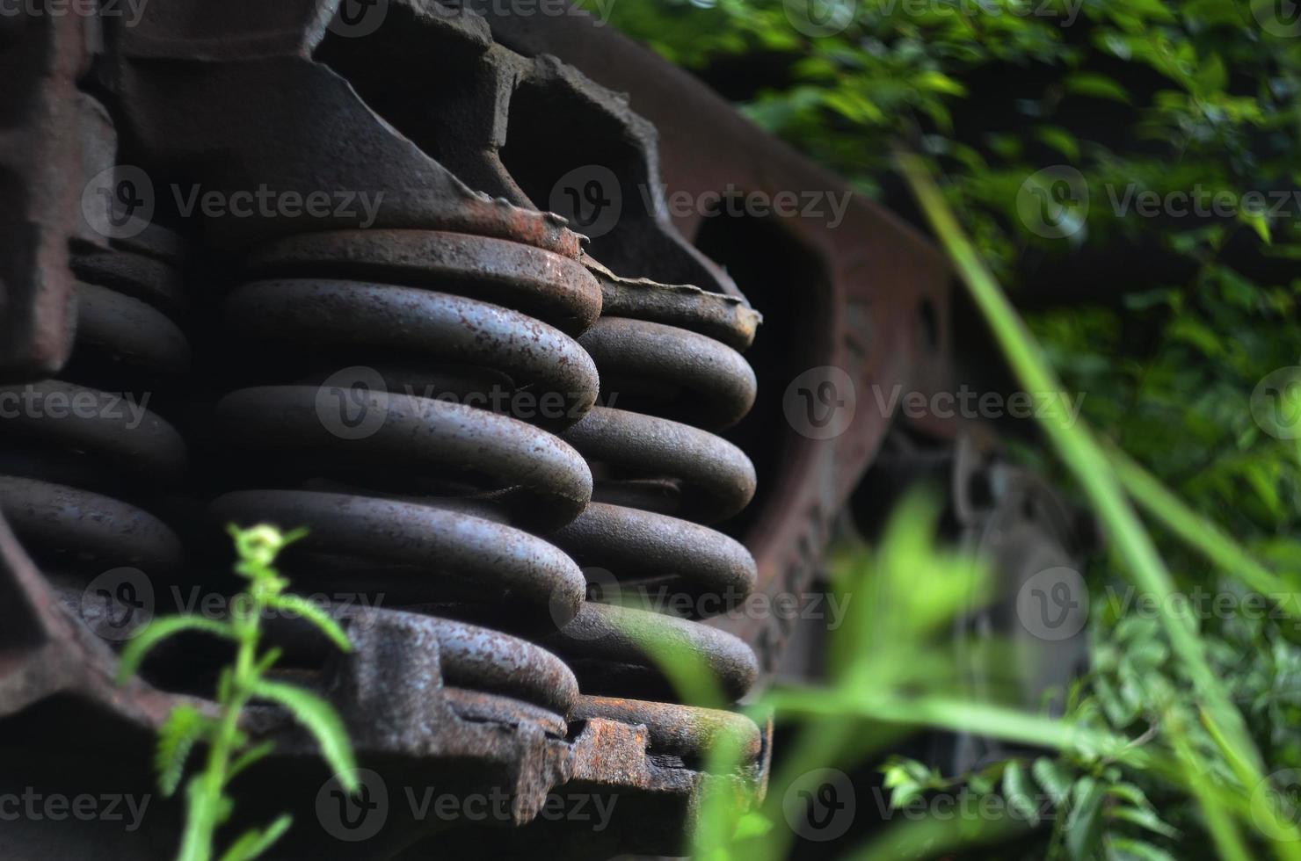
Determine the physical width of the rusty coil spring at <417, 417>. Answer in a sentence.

Width-wise, the rusty coil spring at <417, 417> comes in at 22.6 cm.

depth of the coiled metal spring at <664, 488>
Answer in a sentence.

Looking through the camera, the coiled metal spring at <664, 488> is about 123.8 cm away.

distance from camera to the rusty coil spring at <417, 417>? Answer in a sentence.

The picture puts the rusty coil spring at <417, 417> at a depth of 102.9 cm.

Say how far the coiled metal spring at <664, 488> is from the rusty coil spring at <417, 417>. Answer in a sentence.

As the crow flies, the coiled metal spring at <664, 488> to the rusty coil spring at <417, 417> is 24.7 cm.

